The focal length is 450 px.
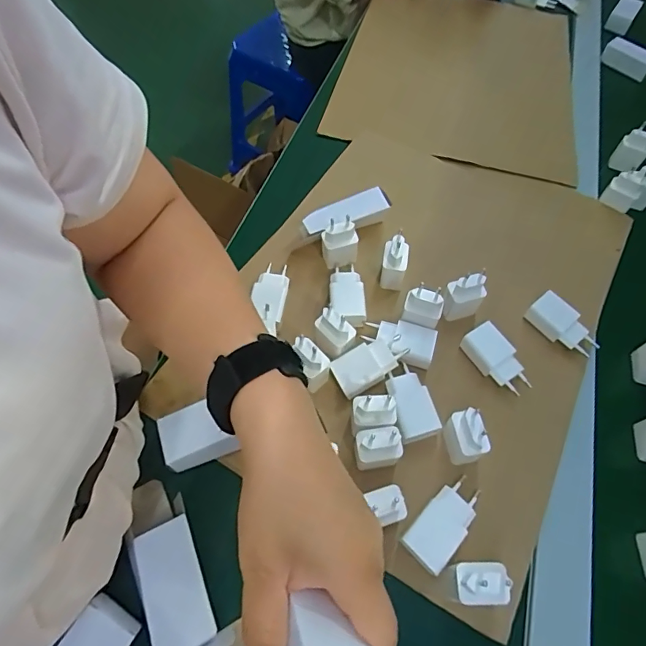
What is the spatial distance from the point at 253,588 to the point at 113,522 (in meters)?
0.179

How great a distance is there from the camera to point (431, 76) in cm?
107.3

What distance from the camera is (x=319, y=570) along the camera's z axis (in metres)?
0.216

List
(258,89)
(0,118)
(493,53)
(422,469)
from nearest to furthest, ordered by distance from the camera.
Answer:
(0,118) → (422,469) → (493,53) → (258,89)

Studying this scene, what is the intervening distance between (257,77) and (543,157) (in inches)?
31.94

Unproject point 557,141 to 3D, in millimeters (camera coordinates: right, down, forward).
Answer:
(581, -449, 1037)

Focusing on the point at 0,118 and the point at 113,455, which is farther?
the point at 113,455

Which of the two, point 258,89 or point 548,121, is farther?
point 258,89

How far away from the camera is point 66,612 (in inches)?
12.63

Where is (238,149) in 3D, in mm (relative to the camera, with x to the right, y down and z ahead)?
(-276, -579, 1479)

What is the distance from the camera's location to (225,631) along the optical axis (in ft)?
1.277

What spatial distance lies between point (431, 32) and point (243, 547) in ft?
3.520

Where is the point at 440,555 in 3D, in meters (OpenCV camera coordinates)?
(0.101, 0.192, 0.394)

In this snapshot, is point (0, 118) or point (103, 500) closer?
point (0, 118)

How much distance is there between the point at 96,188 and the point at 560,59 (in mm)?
999

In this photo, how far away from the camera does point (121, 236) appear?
294 mm

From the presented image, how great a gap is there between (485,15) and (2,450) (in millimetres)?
1017

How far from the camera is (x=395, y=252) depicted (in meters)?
0.481

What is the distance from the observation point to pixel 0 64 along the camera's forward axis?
15.6 cm

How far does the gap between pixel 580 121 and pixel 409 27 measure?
503 millimetres

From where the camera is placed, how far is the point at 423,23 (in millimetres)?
937

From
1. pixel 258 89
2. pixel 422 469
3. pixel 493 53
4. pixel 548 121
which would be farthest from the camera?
pixel 258 89

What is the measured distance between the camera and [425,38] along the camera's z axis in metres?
0.965
